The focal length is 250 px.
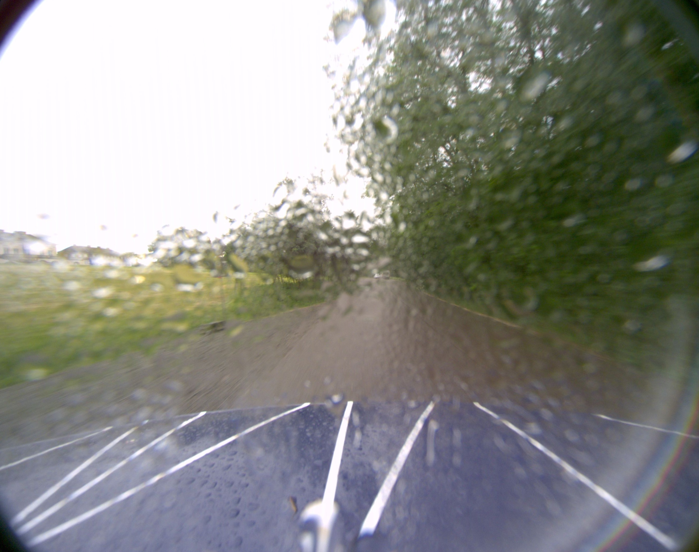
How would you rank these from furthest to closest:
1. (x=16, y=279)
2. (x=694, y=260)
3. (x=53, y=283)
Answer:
(x=16, y=279), (x=53, y=283), (x=694, y=260)

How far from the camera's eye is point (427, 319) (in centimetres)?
911

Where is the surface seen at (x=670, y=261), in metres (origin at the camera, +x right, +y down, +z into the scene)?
(3.50, -0.19, 2.69)

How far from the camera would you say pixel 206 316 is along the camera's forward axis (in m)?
10.4

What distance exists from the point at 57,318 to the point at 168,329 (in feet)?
17.3

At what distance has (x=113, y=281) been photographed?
2252cm

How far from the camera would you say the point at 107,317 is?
9.71m

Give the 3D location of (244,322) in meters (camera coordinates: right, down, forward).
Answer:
(-4.32, 1.79, 9.95)

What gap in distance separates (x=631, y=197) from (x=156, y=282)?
30.5 meters

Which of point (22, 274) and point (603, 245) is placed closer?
point (603, 245)

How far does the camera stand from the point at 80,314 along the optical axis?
984cm

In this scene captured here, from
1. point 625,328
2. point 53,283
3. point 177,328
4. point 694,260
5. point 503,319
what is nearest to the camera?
point 694,260

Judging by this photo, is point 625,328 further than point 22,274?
No

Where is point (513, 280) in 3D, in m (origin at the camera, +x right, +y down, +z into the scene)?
(4.87, 0.05, 7.38)

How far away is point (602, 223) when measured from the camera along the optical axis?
15.3ft

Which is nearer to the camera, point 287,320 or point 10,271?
point 287,320

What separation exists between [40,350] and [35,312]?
21.9ft

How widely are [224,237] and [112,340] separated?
1043 cm

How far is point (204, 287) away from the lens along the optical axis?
22.5m

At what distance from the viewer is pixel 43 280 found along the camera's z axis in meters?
20.2

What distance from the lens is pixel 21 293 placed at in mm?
14097

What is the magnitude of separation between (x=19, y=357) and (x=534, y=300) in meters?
11.2

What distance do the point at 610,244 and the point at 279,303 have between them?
12275 mm
